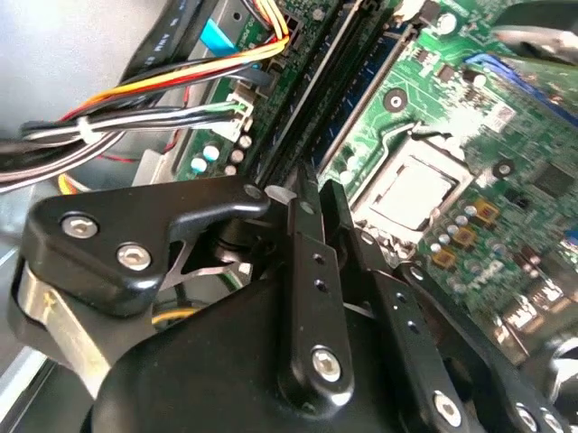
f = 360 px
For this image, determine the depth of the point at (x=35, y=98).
Roughly 18.6 cm from the viewpoint.

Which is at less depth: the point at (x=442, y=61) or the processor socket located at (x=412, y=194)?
The point at (x=442, y=61) sits closer.

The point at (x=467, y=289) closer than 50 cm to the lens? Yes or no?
Yes.

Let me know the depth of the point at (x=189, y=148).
The point at (x=189, y=148) sits about 18.8 cm away.

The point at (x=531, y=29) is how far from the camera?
Its depth is about 11.5 cm.

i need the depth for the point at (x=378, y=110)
Roughly 17.8 cm from the viewpoint.

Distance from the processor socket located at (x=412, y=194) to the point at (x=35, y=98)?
Close to 20.8 cm.

